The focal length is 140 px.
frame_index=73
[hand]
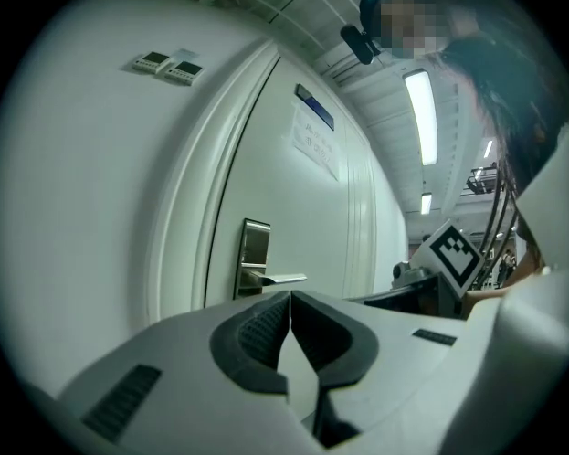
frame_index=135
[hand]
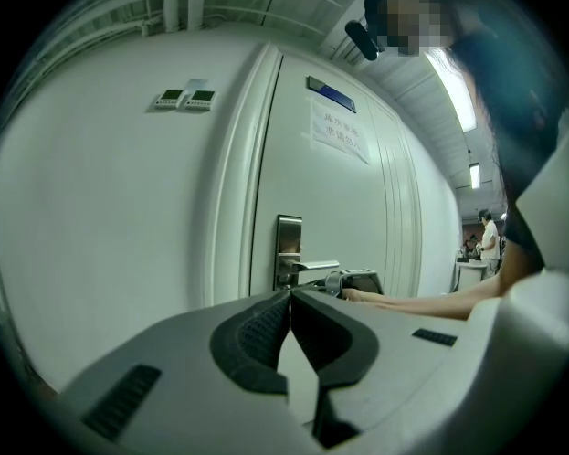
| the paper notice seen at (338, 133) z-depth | 19 inches |
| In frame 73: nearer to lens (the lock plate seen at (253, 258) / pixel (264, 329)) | Pixel (264, 329) |
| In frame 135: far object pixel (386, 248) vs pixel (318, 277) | Pixel (386, 248) |
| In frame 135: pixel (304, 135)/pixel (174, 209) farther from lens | Pixel (304, 135) |
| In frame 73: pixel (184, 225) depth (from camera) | 9 inches |
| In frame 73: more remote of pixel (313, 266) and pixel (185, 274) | Pixel (313, 266) |
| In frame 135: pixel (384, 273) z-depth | 21 inches |
